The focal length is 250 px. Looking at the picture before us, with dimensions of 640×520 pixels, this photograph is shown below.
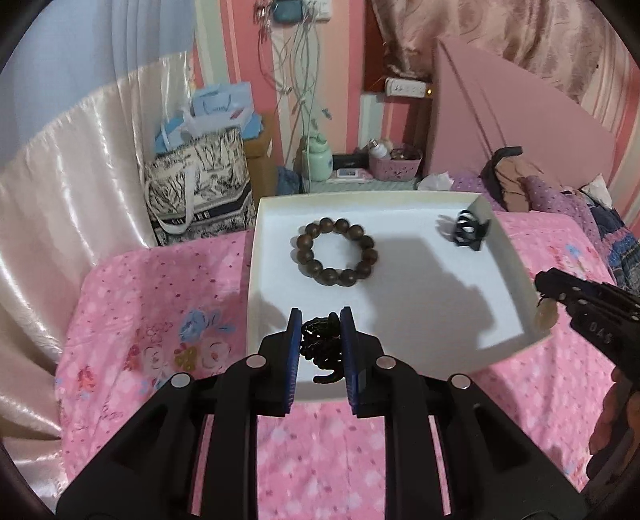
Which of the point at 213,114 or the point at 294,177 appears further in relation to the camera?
the point at 294,177

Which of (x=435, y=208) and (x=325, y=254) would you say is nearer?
(x=325, y=254)

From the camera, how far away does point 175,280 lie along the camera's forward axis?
0.878ft

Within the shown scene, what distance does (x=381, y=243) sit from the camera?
303 millimetres

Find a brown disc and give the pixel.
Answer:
[546,314]

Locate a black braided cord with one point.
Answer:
[320,344]

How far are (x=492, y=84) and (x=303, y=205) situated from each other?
0.907 metres

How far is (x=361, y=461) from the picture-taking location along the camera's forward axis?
6.19 inches

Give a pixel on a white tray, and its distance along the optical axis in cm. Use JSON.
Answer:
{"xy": [512, 260], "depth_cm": 25.6}

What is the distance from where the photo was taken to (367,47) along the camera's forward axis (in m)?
0.584

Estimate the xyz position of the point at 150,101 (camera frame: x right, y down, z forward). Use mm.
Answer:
(-412, -374, 410)

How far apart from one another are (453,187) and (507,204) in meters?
0.232

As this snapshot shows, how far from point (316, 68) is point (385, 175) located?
46.4cm

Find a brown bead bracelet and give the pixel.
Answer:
[335, 251]

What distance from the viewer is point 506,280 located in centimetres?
26.0

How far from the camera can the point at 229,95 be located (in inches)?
24.08

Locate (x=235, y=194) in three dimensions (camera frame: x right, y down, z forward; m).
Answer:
(-0.182, -0.130, 0.508)

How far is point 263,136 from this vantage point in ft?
1.968

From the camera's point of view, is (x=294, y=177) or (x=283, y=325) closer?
(x=283, y=325)

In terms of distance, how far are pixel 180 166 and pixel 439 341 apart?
1.733 feet

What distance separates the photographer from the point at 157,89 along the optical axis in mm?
467
